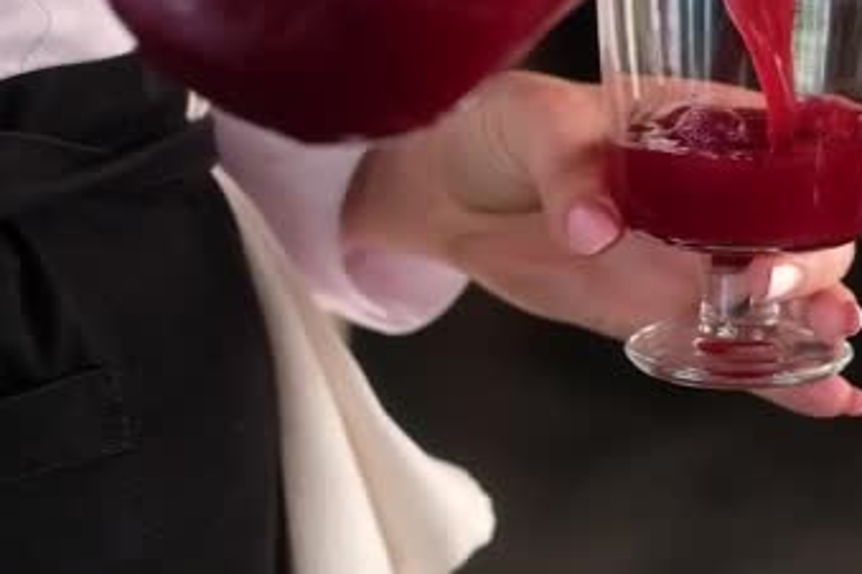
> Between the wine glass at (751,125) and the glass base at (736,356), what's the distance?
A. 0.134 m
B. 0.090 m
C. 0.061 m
C.
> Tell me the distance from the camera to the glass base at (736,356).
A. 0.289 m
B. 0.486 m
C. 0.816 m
C.
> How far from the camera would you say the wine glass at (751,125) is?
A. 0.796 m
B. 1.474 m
A.
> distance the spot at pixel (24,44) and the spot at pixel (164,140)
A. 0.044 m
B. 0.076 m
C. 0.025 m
A.
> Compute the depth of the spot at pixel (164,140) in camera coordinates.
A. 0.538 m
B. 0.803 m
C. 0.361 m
B.
